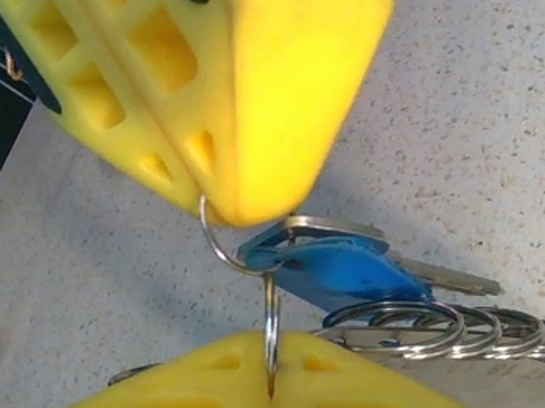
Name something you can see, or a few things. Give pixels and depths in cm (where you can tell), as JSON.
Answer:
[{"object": "small split ring", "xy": [221, 240]}, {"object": "blue key", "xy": [315, 268], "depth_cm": 9.9}, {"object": "keyring", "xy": [499, 330]}]

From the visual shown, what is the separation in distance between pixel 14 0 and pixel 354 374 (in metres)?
0.07

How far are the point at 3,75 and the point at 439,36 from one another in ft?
1.72

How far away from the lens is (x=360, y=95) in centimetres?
36.5

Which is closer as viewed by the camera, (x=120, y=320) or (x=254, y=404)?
(x=254, y=404)

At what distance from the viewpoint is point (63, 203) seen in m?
0.53

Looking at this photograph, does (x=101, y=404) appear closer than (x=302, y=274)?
Yes

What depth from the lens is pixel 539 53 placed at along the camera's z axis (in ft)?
0.98

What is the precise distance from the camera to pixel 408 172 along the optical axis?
0.32m

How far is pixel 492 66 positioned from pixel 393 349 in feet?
0.83

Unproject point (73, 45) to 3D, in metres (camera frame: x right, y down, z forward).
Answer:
(-0.032, -0.025, 0.094)

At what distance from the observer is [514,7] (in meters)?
0.32

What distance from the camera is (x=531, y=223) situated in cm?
26.2

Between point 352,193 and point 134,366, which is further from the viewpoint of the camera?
point 134,366

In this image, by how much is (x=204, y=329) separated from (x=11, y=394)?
18.0 centimetres

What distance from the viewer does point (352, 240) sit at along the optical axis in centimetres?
9.9

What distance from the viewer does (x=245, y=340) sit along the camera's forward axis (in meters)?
0.09

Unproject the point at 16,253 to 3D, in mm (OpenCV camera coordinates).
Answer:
(-226, 43, 537)
